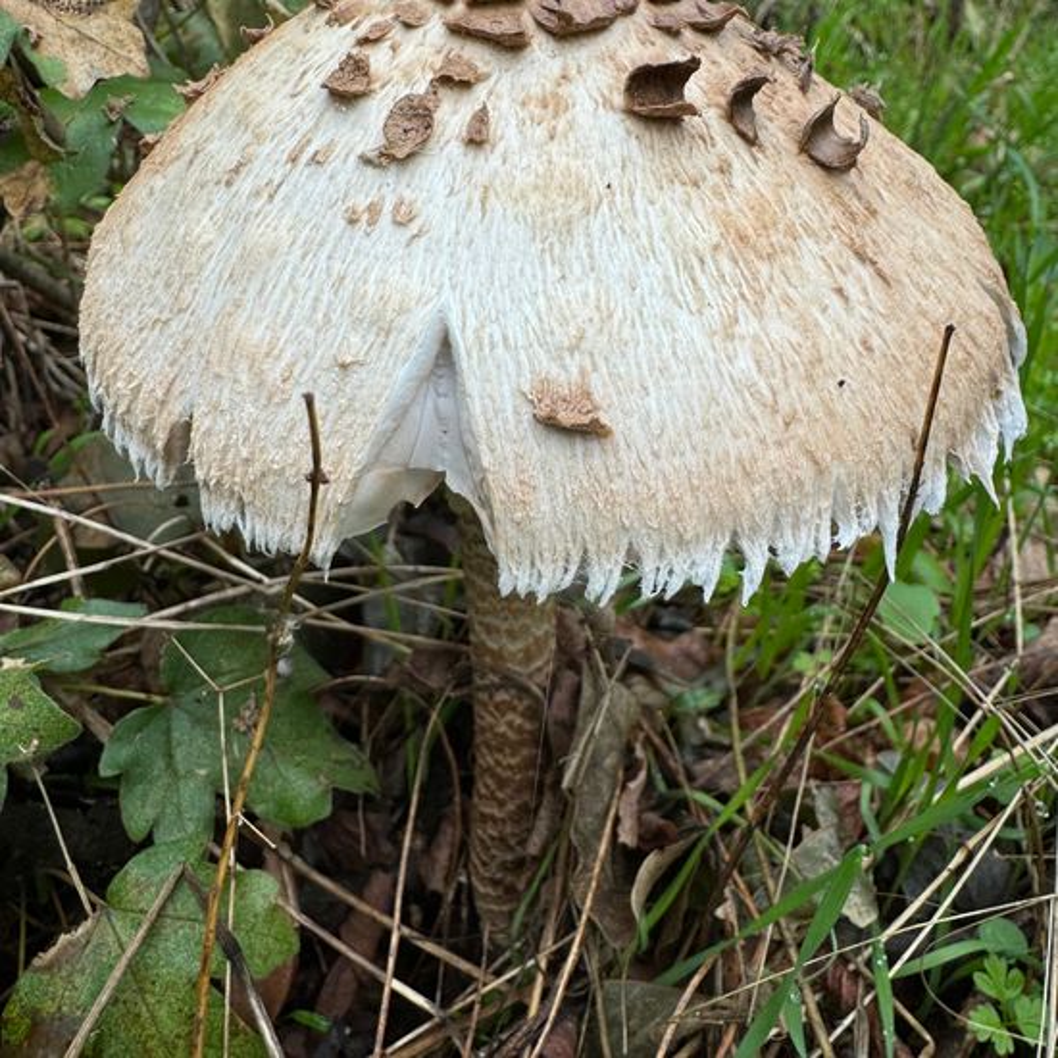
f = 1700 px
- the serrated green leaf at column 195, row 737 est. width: 45 mm.
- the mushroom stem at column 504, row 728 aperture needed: 14 mm.
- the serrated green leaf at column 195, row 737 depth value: 330 mm.
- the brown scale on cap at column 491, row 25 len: 13 mm.
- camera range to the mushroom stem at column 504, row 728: 348 mm.
